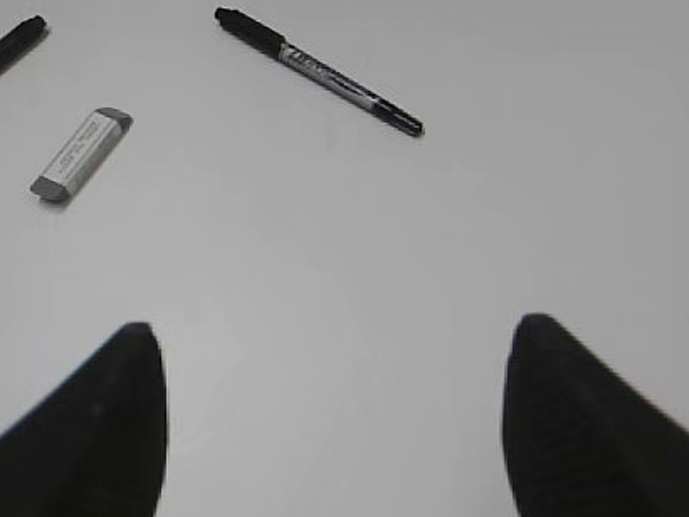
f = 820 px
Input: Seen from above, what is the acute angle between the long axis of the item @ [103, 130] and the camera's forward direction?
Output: 28 degrees
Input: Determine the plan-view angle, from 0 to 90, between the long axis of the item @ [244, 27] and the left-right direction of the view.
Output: 38 degrees
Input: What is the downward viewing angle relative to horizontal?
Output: 62 degrees
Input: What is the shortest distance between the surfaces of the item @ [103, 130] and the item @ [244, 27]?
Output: 2.9 in
